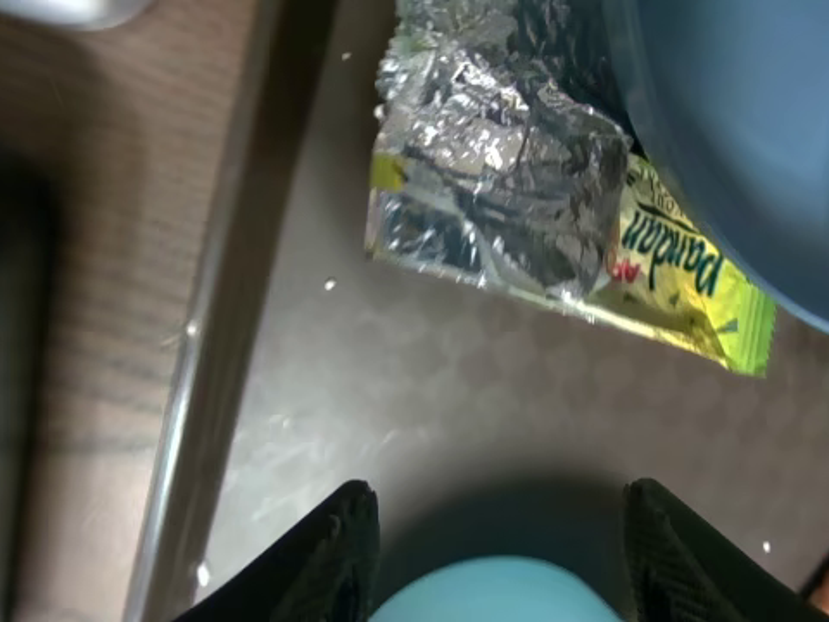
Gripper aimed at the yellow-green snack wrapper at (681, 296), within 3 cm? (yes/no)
no
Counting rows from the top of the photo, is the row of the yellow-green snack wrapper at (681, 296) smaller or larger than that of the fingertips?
smaller
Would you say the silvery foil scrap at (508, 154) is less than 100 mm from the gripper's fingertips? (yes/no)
yes
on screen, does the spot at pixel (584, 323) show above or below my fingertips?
above
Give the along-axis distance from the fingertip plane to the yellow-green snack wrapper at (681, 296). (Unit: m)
about 0.082 m
